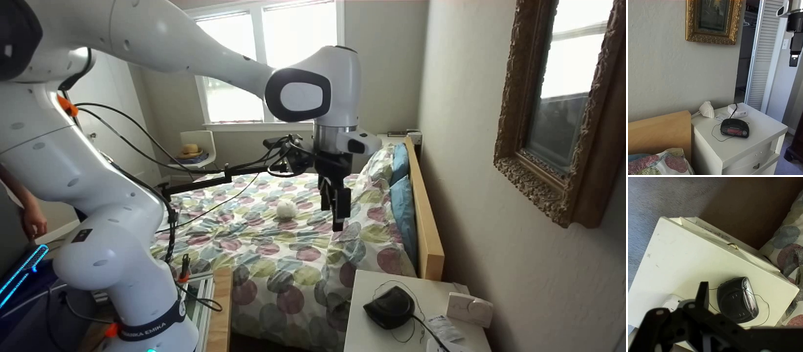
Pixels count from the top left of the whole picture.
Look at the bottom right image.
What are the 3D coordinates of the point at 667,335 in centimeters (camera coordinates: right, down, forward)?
(-2.9, 4.3, 11.0)

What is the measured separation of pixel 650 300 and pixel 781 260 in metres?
0.61

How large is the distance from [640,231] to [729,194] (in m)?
0.63

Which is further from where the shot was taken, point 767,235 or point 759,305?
point 767,235

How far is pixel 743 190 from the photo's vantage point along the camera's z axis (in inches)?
42.25

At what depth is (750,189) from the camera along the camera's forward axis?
1.07 metres

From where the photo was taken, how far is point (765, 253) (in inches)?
37.01

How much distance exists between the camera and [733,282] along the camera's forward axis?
49.2 centimetres

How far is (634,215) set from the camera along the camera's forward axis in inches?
46.25

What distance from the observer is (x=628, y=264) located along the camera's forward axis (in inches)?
50.26

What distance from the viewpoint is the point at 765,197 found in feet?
3.52

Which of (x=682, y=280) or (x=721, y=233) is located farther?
(x=721, y=233)

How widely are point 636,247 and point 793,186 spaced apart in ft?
3.53

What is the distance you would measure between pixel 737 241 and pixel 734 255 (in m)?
0.58

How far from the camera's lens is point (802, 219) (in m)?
0.82

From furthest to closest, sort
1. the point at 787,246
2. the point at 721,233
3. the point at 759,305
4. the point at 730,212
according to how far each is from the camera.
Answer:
1. the point at 730,212
2. the point at 721,233
3. the point at 787,246
4. the point at 759,305

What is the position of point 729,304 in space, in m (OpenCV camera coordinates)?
(0.041, 0.112, 0.497)
